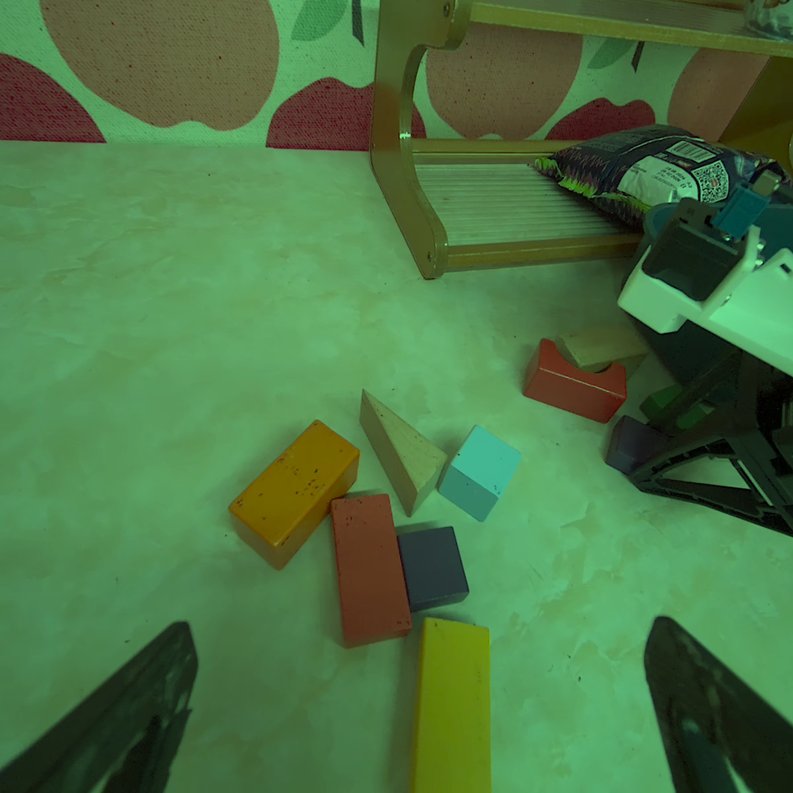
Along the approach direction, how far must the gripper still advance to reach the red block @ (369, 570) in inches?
3.2 in
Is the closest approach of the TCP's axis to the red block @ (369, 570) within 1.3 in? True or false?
false
